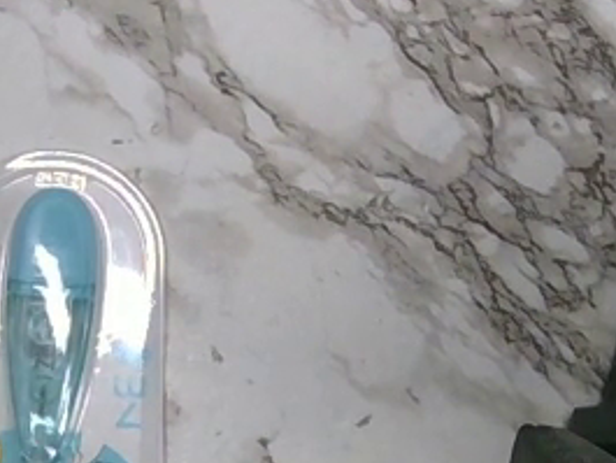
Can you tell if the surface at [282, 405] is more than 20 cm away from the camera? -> Yes.
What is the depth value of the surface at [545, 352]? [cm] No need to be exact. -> 37 cm.
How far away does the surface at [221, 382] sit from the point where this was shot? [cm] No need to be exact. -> 34 cm.
